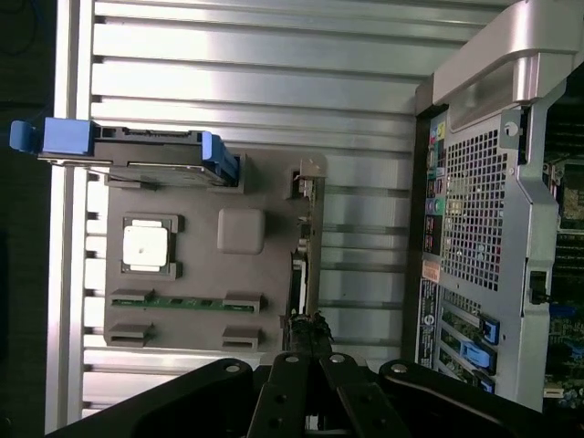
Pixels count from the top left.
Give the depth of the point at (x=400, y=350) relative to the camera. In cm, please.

roughly 38.0 centimetres

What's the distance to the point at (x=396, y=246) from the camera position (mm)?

roughly 378 millimetres

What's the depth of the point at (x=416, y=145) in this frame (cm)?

roughly 35.9 centimetres

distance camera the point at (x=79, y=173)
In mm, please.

roughly 367 millimetres

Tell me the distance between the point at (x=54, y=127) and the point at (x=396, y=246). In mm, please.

roughly 313 millimetres

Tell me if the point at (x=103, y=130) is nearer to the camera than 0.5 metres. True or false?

true

